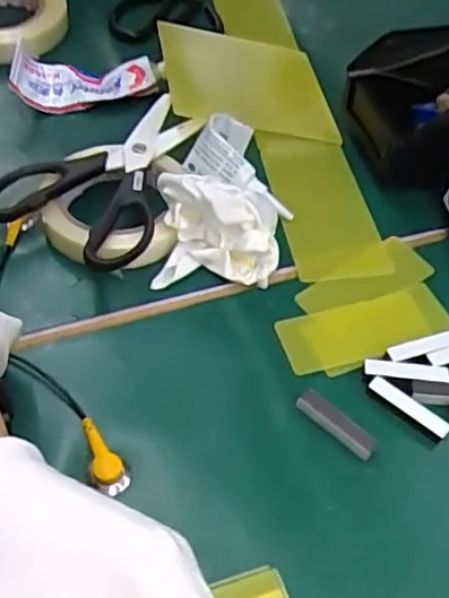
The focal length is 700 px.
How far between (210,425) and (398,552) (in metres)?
0.126

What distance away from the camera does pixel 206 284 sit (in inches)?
18.75

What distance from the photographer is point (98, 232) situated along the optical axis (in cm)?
48.0

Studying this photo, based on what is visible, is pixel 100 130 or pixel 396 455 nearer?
pixel 396 455

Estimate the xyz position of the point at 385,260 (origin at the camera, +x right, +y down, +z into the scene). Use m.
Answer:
(0.112, -0.027, 0.498)

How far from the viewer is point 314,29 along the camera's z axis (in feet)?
2.776

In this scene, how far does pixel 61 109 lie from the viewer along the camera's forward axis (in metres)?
0.600

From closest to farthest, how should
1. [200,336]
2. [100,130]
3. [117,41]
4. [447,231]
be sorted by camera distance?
[200,336], [447,231], [100,130], [117,41]

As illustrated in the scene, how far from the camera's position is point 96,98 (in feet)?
1.992

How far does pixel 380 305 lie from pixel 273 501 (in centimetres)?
15.3

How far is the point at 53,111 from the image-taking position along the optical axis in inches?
23.56

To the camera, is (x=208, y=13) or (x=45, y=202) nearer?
(x=45, y=202)

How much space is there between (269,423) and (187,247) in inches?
5.35

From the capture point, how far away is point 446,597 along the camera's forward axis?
1.197ft

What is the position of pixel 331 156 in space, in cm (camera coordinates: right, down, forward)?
(8.7, -11.5, 57.6)

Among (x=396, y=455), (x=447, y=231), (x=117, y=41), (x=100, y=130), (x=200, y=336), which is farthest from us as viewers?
(x=117, y=41)

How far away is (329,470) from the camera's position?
399 mm

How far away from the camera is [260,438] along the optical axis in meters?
0.414

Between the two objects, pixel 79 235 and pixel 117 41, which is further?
pixel 117 41

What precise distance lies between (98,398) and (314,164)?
27.0 centimetres

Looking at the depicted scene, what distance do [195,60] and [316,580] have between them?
0.490 m

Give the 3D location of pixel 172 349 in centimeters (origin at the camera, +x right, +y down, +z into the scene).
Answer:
(-3.4, 3.3, 44.6)
